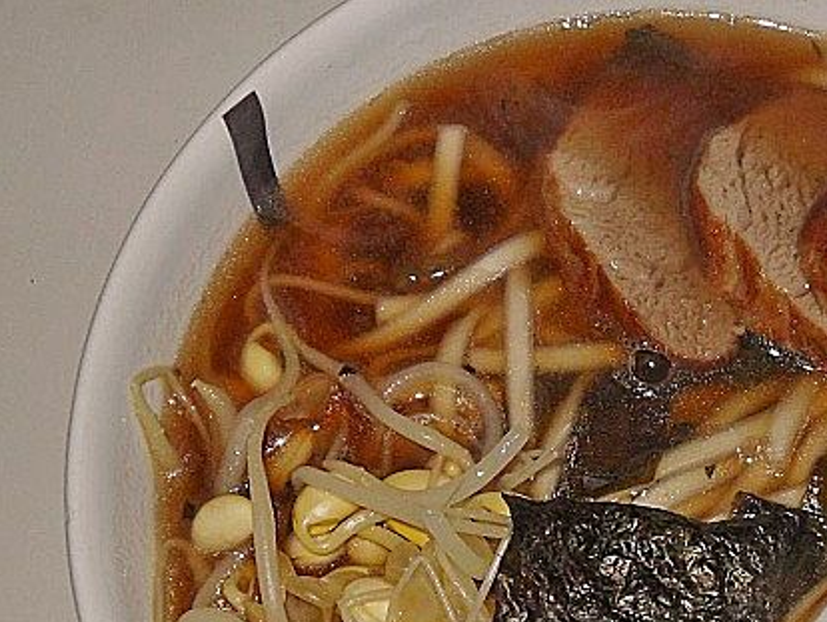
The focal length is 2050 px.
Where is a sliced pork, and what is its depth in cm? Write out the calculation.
Location: (640, 199)
Edges: (632, 35), (668, 355)
Span in pixels = sqrt((668 - 632)^2 + (355 - 35)^2) = 322 px
Actual span ≈ 4.7 cm
Distance from the camera = focal length * actual span / span in pixels = 2050 * 4.7 / 322 = 29.9 cm
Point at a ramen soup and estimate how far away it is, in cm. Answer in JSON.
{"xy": [660, 511], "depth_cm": 28.0}
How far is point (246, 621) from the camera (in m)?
0.278
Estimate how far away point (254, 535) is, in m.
0.278
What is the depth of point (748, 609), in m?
0.272
